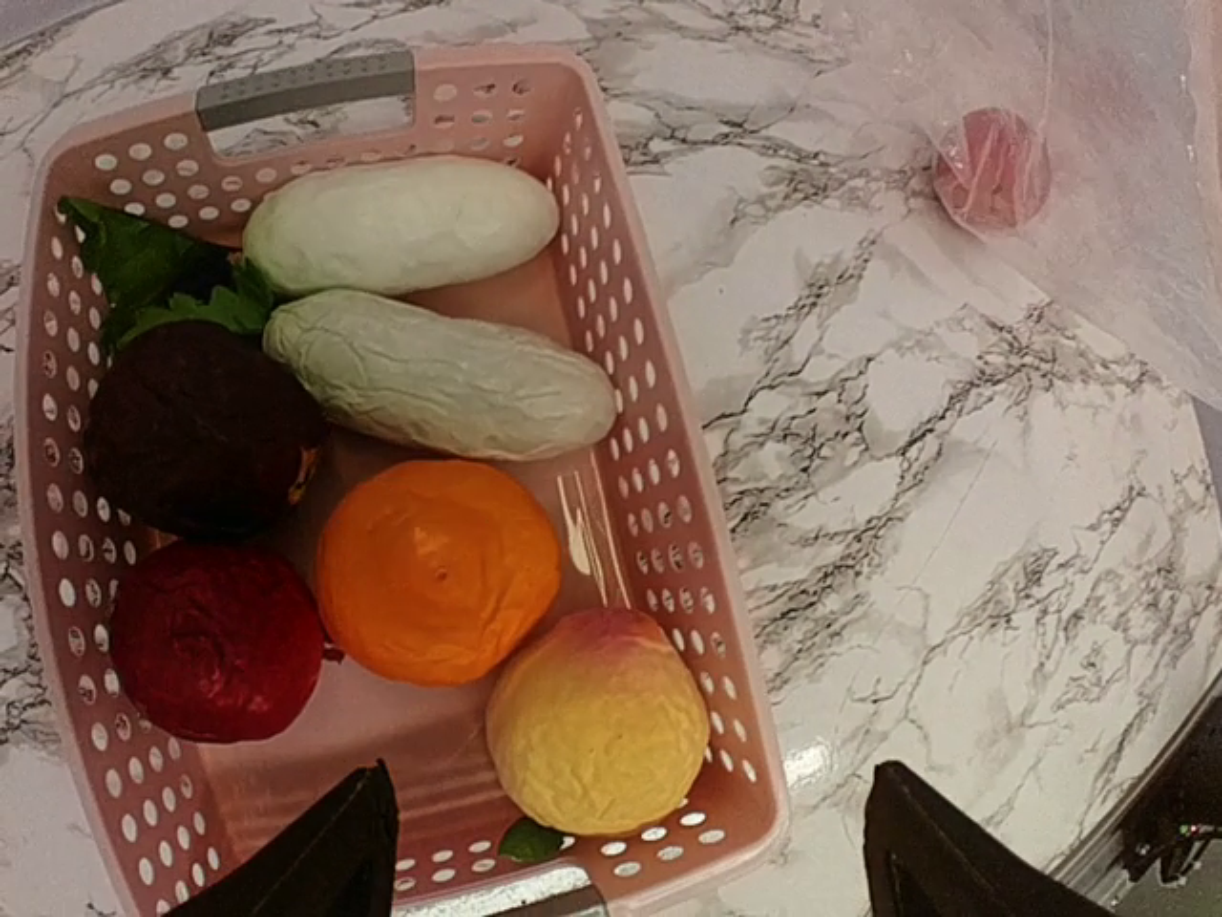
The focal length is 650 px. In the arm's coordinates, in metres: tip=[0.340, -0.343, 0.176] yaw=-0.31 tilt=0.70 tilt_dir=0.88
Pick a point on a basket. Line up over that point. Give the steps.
Basket: pixel (180, 810)
Spot straight below the gripper: (537, 715)
Error right in the image: about -0.130 m
Error up in the image: about -0.050 m
Image right, in the arm's axes = (cos(yaw), sin(yaw)) = (cos(-0.31), sin(-0.31)) = (0.952, -0.305)
Image up, in the arm's axes = (-sin(yaw), cos(yaw)) = (0.305, 0.952)
Move = error right * image right + error up * image up = -0.130 * (0.952, -0.305) + (-0.050) * (0.305, 0.952) = (-0.139, -0.008) m
New position = tip + move = (0.340, -0.343) + (-0.139, -0.008) = (0.201, -0.351) m
Length of the move = sqrt((-0.139)^2 + (-0.008)^2) = 0.139 m
Lined up before moving (within 0.02 m)? 0.139 >= 0.02, so no
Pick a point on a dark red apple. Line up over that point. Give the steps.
Dark red apple: pixel (214, 625)
Spot straight below the gripper: (537, 715)
Error right in the image: about -0.096 m
Error up in the image: about 0.023 m
Image right, in the arm's axes = (cos(yaw), sin(yaw)) = (cos(-0.31), sin(-0.31)) = (0.952, -0.305)
Image up, in the arm's axes = (-sin(yaw), cos(yaw)) = (0.305, 0.952)
Move = error right * image right + error up * image up = -0.096 * (0.952, -0.305) + 0.023 * (0.305, 0.952) = (-0.084, 0.051) m
New position = tip + move = (0.340, -0.343) + (-0.084, 0.051) = (0.256, -0.292) m
Length of the move = sqrt((-0.084)^2 + 0.051^2) = 0.098 m
Lined up before moving (within 0.02 m)? 0.098 >= 0.02, so no
